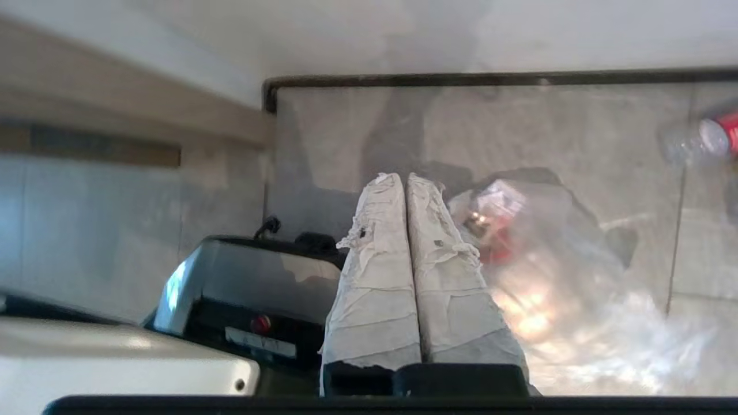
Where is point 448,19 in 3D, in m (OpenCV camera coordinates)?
(0.104, -0.250, 0.488)

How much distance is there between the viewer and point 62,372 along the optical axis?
237 mm

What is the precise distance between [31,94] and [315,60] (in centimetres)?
41.8

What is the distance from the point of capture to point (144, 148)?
0.87 m

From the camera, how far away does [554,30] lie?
498mm

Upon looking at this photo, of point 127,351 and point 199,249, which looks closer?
point 127,351

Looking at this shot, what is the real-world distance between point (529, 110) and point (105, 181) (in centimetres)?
109.6

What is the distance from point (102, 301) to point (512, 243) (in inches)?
43.30

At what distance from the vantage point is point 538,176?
696 millimetres

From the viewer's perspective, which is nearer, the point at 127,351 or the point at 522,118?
the point at 127,351

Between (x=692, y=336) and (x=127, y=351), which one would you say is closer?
(x=127, y=351)

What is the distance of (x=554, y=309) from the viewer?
0.69 m

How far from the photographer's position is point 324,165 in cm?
82.8

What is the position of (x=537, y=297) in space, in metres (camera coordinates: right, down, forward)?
(0.318, 0.169, 0.702)

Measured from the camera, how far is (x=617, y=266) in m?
0.66

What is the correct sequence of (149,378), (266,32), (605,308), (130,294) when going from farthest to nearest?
(130,294) > (605,308) > (266,32) > (149,378)

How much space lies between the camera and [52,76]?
42.4cm

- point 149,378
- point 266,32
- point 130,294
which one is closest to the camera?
point 149,378

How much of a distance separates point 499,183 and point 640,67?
29.0 cm

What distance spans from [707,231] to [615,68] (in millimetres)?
315

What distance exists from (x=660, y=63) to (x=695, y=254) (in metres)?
0.32

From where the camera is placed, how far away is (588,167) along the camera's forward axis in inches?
26.41

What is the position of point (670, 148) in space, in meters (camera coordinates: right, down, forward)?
(0.519, -0.103, 0.632)
